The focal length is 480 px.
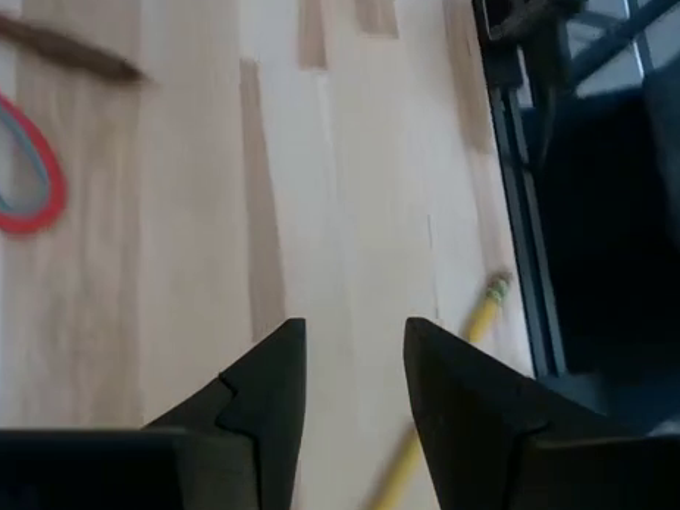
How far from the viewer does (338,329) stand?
8.22 inches

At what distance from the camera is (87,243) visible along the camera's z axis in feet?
0.58

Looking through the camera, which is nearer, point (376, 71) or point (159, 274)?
point (159, 274)

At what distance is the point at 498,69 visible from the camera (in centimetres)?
28.1

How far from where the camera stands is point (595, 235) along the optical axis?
29.3 centimetres

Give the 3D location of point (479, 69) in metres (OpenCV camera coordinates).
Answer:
(0.080, -0.107, 0.279)

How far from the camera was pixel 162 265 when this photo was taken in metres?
0.19

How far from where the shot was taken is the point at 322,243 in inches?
8.49

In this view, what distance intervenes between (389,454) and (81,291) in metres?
0.14

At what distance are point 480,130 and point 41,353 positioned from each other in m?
0.24

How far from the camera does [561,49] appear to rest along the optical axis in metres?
0.25

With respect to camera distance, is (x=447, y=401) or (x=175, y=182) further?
(x=175, y=182)

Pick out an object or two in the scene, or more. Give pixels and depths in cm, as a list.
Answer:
- yellow pencil (400, 473): 20.2 cm

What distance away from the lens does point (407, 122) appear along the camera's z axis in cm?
25.0

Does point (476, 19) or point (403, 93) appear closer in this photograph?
point (403, 93)

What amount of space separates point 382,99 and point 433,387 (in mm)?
191

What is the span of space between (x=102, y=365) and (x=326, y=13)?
0.20 m

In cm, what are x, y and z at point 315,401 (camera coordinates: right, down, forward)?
(-1.1, 6.1, 19.8)
